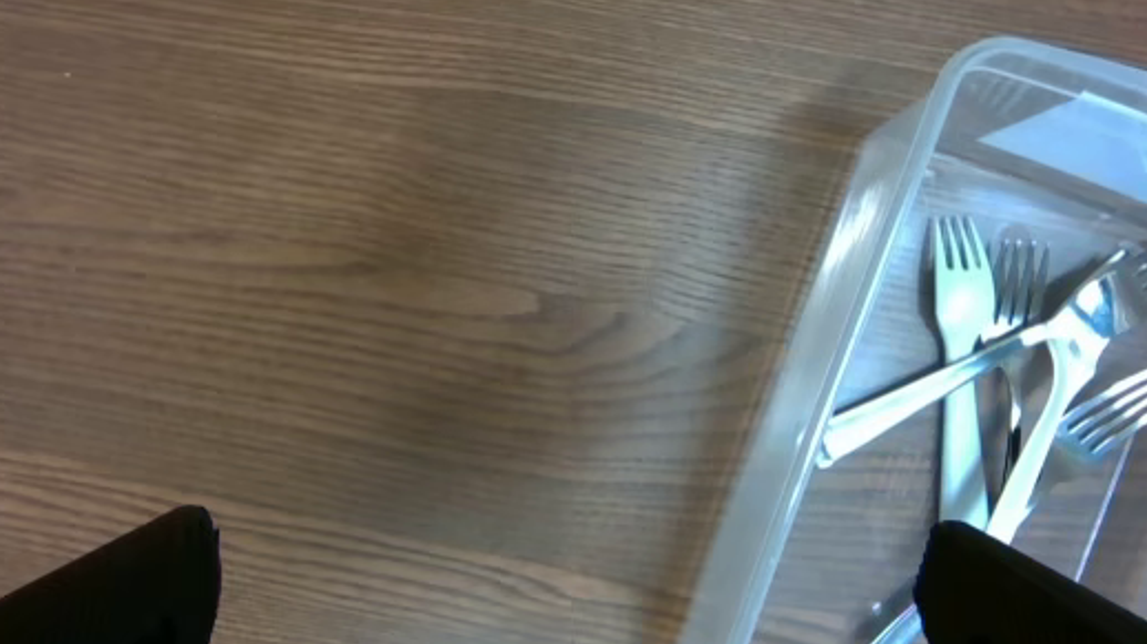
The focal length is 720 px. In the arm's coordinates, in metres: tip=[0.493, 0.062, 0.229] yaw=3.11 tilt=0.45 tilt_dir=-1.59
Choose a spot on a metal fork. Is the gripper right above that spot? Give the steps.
Metal fork: pixel (1099, 423)
Where the gripper would land: (575, 362)
Offset right in the image ≈ 0.240 m
Offset up in the image ≈ -0.025 m
Image right, in the arm's axes = (cos(yaw), sin(yaw)) = (cos(3.11), sin(3.11)) = (-1.000, 0.032)
Image up, in the arm's axes = (-sin(yaw), cos(yaw)) = (-0.032, -1.000)
Move = offset right × image right + offset up × image up = 0.240 × (-1.000, 0.032) + (-0.025) × (-0.032, -1.000) = (-0.239, 0.033) m
New position = tip + move = (0.493, 0.062) + (-0.239, 0.033) = (0.254, 0.095) m
Length of the move = √((-0.239)² + 0.033²) = 0.241 m
Lined up (within 0.02 m)? 0.241 ≥ 0.02, so no
